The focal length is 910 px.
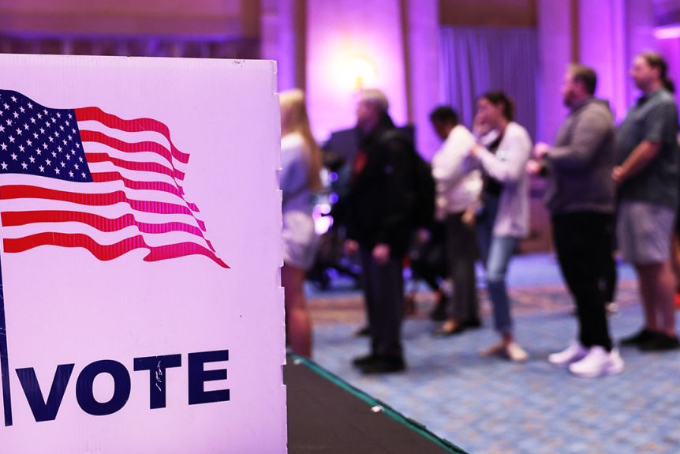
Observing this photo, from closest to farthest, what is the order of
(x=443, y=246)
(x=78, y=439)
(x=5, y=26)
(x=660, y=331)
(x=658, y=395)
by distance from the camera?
(x=78, y=439)
(x=658, y=395)
(x=660, y=331)
(x=443, y=246)
(x=5, y=26)

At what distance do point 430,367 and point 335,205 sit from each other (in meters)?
1.25

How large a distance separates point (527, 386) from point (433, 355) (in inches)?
38.1

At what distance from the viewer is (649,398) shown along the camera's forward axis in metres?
4.24

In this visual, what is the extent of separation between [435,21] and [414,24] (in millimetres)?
290

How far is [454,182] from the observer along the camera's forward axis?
604cm

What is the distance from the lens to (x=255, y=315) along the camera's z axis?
93cm

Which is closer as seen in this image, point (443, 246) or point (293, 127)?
point (293, 127)

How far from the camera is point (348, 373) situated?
16.5 feet

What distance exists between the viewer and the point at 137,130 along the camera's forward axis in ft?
2.90

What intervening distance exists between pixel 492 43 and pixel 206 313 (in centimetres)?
1208

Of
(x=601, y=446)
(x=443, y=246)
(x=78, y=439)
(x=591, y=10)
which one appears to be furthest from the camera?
(x=591, y=10)

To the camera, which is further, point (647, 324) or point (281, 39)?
point (281, 39)

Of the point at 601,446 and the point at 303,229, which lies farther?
the point at 303,229

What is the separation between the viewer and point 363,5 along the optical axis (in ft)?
38.7

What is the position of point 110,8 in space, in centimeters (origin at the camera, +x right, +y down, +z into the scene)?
(-279, -265, 1085)

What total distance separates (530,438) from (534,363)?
155 centimetres

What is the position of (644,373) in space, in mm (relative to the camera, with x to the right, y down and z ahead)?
(1583, 756, 4798)

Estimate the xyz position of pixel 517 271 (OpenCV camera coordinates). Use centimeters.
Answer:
(203, 50, 1047)

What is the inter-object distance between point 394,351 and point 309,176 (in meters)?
1.18

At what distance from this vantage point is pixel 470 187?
20.2 feet

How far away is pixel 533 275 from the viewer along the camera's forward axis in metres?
9.89

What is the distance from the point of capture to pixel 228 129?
915 millimetres
